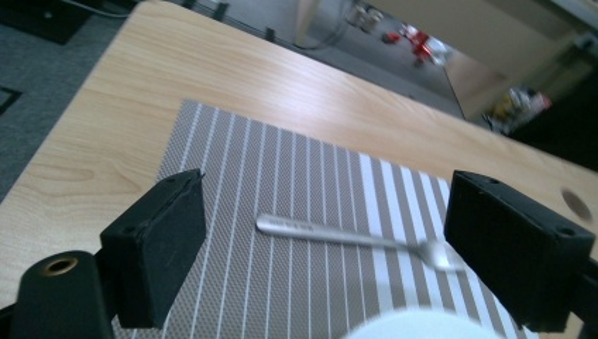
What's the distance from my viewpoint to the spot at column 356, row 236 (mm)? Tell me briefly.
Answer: The spot at column 356, row 236 sits about 217mm away.
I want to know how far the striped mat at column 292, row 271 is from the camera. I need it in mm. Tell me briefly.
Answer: 189mm from the camera.
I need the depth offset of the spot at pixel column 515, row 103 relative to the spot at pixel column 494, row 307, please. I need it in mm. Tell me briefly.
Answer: Looks like 1932mm.
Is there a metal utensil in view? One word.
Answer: Yes
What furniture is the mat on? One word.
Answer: Table
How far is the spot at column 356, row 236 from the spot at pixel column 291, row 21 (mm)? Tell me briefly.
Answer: About 1827mm.
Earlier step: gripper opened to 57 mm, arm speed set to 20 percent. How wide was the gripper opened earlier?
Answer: 57 mm
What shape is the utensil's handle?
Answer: Long and thin
